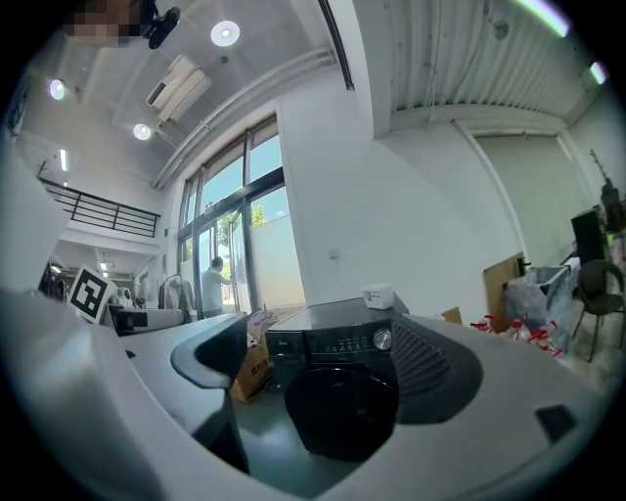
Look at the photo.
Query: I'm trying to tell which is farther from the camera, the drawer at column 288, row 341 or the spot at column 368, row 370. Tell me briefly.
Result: The drawer at column 288, row 341, it's more distant.
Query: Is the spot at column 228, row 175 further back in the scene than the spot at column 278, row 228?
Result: yes
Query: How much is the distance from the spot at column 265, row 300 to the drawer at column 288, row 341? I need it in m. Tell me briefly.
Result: My estimate is 1.74 metres.
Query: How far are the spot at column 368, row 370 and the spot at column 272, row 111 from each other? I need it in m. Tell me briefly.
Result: My estimate is 4.87 metres.
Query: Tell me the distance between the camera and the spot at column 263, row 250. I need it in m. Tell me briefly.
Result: Estimated at 2.27 metres.
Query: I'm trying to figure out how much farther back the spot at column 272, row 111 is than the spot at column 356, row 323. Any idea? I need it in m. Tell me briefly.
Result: The gap is 2.50 metres.
